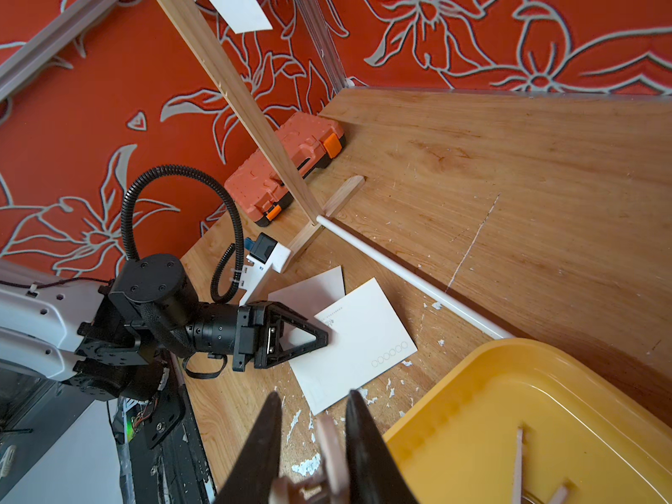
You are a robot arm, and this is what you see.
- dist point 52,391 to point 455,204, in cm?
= 95.0
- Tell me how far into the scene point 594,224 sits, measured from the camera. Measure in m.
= 0.336
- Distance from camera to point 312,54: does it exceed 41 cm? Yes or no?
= Yes.
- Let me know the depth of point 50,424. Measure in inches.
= 22.1
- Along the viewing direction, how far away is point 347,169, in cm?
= 58.7
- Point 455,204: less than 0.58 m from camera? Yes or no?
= Yes.
